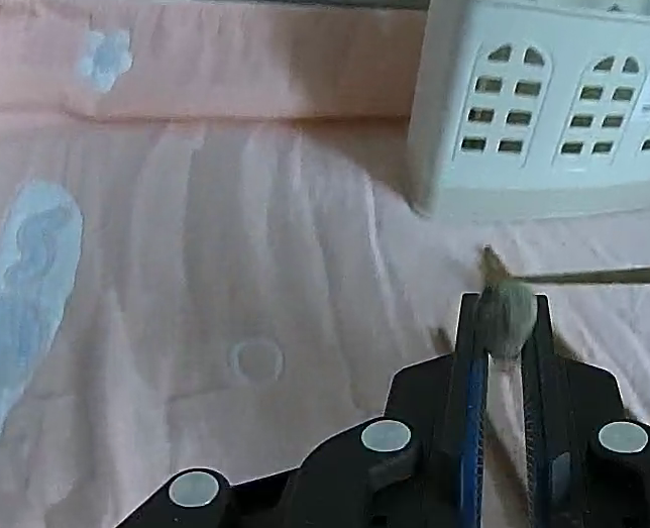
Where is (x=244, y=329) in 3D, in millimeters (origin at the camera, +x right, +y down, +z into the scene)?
(-40, 32, 303)

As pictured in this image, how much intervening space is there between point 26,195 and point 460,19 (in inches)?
11.10

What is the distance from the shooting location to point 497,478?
249 mm

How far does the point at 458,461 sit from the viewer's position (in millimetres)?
77

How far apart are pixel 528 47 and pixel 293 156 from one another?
0.17 m

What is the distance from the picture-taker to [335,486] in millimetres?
73

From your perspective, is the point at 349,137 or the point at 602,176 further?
the point at 349,137

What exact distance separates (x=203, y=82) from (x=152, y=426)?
0.24 meters

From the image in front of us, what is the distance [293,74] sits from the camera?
40.8 cm

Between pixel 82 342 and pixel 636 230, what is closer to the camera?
pixel 82 342

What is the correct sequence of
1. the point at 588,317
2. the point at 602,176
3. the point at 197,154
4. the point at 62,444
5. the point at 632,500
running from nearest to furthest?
the point at 632,500 → the point at 62,444 → the point at 588,317 → the point at 602,176 → the point at 197,154

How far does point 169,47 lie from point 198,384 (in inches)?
9.22

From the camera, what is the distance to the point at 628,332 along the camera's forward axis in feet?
1.00

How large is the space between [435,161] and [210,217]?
135 mm

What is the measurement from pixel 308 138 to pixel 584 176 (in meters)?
0.18

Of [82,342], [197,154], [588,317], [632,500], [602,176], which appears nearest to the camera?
[632,500]

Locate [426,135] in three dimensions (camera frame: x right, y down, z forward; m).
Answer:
(0.058, -0.074, 0.349)

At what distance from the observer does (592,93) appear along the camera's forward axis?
1.026ft

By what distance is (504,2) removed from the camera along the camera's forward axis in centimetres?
27.2

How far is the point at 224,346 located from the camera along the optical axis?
294mm

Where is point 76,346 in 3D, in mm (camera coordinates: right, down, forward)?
(-124, 44, 288)

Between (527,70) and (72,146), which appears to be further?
(72,146)

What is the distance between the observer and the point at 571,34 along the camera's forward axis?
0.28 meters
